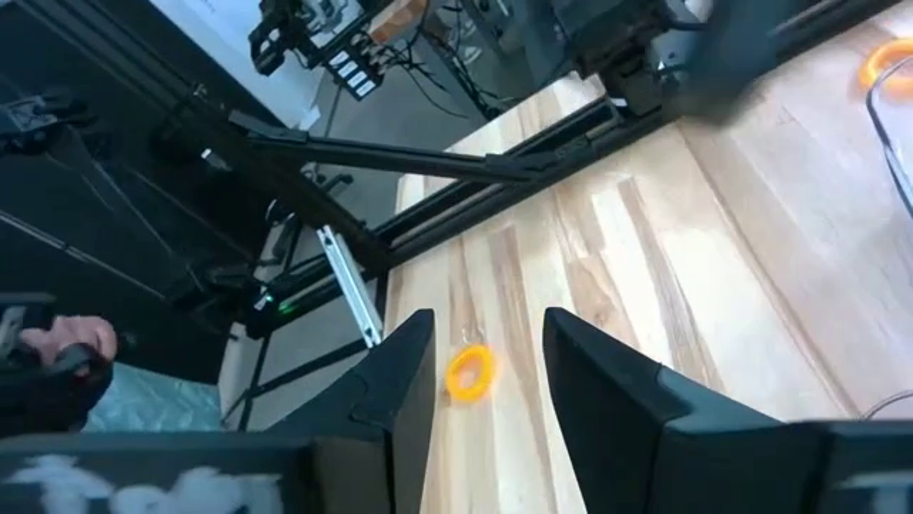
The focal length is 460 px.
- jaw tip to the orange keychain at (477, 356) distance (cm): 34
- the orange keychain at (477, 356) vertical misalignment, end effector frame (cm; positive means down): 19
